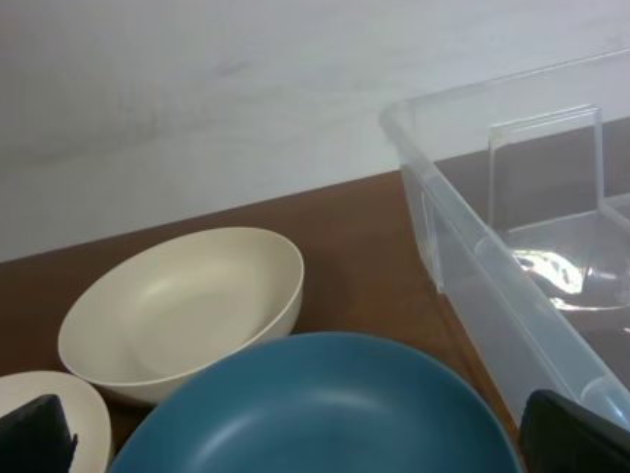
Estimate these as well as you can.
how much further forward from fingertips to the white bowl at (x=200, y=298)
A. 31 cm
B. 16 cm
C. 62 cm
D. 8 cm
A. 31 cm

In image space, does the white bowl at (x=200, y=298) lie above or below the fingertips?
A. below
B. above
B. above

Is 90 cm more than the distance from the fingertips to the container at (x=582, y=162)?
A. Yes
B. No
A. Yes

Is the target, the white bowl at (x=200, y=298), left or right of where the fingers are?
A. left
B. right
A. left

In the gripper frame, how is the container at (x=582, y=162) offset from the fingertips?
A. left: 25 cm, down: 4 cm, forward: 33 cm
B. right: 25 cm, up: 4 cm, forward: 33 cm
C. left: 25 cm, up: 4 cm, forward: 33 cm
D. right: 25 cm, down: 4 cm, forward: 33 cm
D. right: 25 cm, down: 4 cm, forward: 33 cm

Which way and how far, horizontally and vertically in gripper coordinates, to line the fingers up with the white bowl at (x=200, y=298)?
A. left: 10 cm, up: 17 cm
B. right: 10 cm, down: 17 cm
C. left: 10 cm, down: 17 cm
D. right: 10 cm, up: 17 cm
C. left: 10 cm, down: 17 cm

